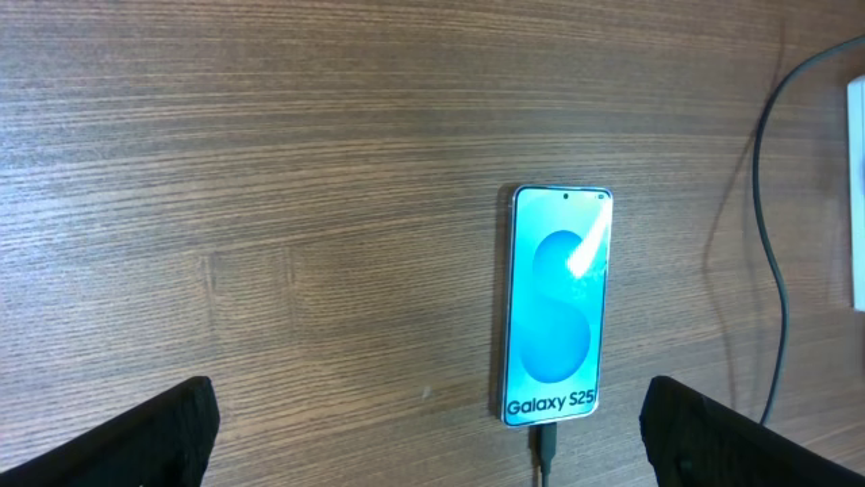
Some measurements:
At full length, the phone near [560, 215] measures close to 14.4 centimeters.
